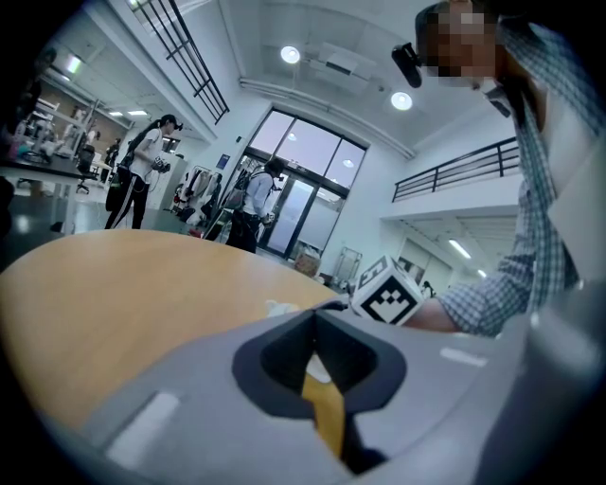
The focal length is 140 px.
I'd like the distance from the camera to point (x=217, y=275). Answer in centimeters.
40.2
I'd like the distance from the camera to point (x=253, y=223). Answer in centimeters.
141.0
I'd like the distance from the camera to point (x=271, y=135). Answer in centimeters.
335.6
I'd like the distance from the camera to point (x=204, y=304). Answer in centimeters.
25.7
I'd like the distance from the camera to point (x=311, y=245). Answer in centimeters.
375.5
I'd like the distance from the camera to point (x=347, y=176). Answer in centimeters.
357.0
